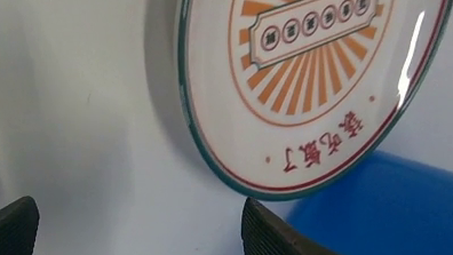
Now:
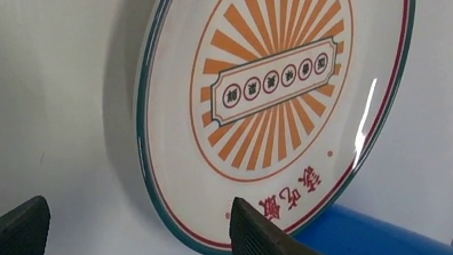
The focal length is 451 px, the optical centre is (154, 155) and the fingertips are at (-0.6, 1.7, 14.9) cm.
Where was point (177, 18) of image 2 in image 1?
out of view
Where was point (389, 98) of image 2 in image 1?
[435, 40]
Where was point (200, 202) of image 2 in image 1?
[242, 146]
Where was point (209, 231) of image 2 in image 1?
[254, 175]
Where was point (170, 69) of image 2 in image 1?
[208, 12]
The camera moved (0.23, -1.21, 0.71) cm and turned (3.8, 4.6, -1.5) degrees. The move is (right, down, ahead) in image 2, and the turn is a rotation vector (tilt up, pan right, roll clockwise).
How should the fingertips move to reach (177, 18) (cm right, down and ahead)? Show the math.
Same point in image 1: out of view, so can't triangulate
Depth by eye ≈ 17.8 cm
Right of the camera = (x - centre x) × depth / focal length = (177 - 154) × 17.8 / 451 = 0.9 cm
Down from the camera = (y - centre y) × depth / focal length = (18 - 155) × 17.8 / 451 = -5.4 cm
Offset = (right, down, depth) - fingertips = (0.9, -5.4, 17.8) - (-0.6, 1.7, 14.9) = (1.5, -7.1, 2.9) cm
Between the fingers? no
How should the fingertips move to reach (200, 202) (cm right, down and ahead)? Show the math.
Same point in image 1: (242, 146)
Lens distortion: small
With the camera's turn undone = (242, 146) rotated by (-3.8, -4.6, 1.5) degrees = (205, 178)
Parallax in y = 178 - 202 = -24 px
Pixels from centre = 178 - 155 = 23 px
Depth = (focal length × move down - pixels from centre × move ahead) / parallax = (451 × (-1.21) - 23 × 0.71) / (-24) = (-545.71 - 16.33) / (-24) = -562.04 / (-24) = 23.4 cm
Right of the camera = (x - centre x) × depth / focal length = (200 - 154) × 23.4 / 451 = 2.4 cm
Down from the camera = (y - centre y) × depth / focal length = (202 - 155) × 23.4 / 451 = 2.4 cm
Offset = (right, down, depth) - fingertips = (2.4, 2.4, 23.4) - (-0.6, 1.7, 14.9) = (3.0, 0.7, 8.5) cm
Between the fingers? no
